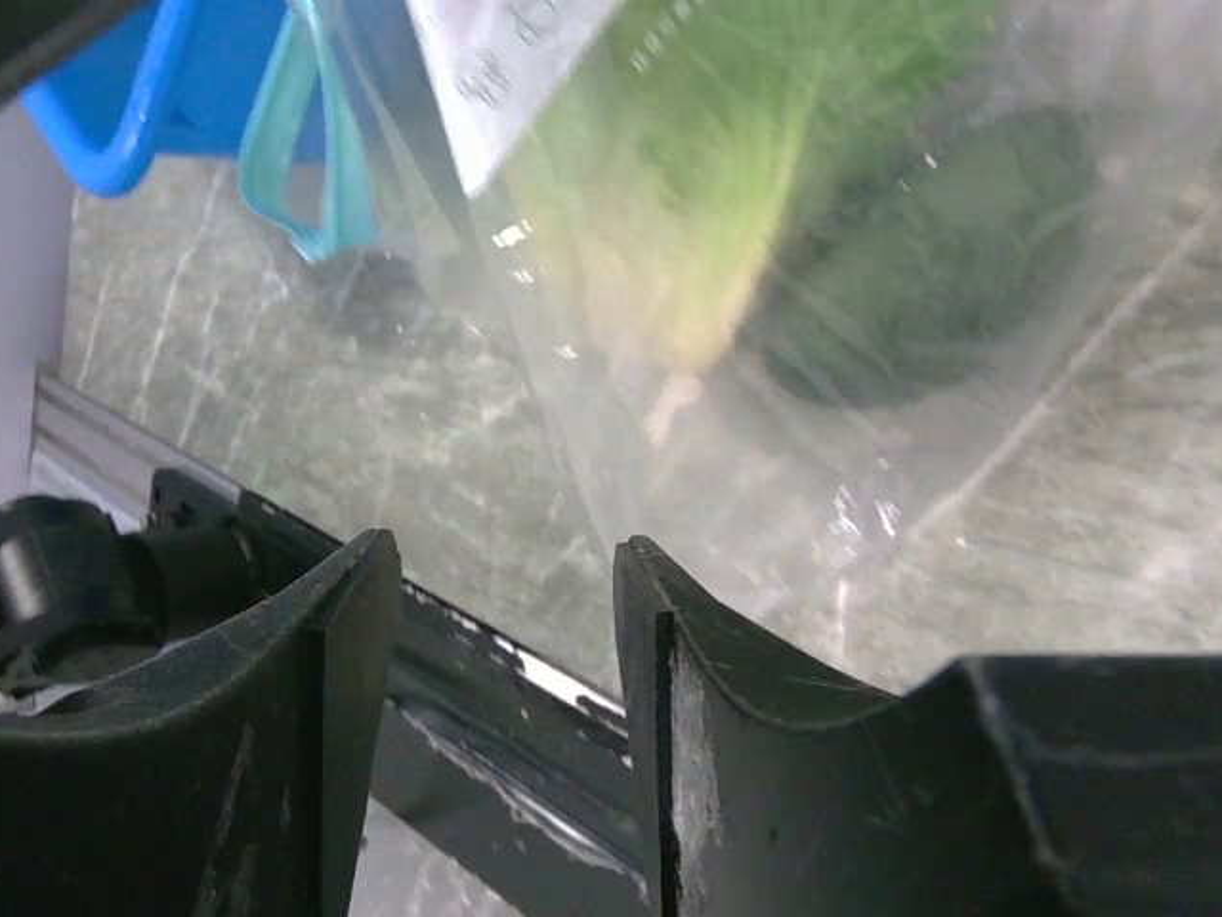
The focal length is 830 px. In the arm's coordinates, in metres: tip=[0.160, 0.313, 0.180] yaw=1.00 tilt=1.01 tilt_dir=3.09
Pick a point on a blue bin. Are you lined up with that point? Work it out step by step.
Blue bin: pixel (153, 94)
Spot straight below the gripper: (829, 495)
Offset right in the image ≈ -0.194 m
Offset up in the image ≈ 0.141 m
Image right, in the arm's axes = (cos(yaw), sin(yaw)) = (cos(1.00), sin(1.00)) = (0.540, 0.841)
Image up, in the arm's axes = (-sin(yaw), cos(yaw)) = (-0.841, 0.540)
Move = offset right × image right + offset up × image up = -0.194 × (0.540, 0.841) + 0.141 × (-0.841, 0.540) = (-0.223, -0.087) m
Target = tip + move = (0.160, 0.313) + (-0.223, -0.087) = (-0.063, 0.226) m
Length of the move = √((-0.223)² + (-0.087)²) = 0.239 m
Lined up (within 0.02 m)? 0.239 ≥ 0.02, so no
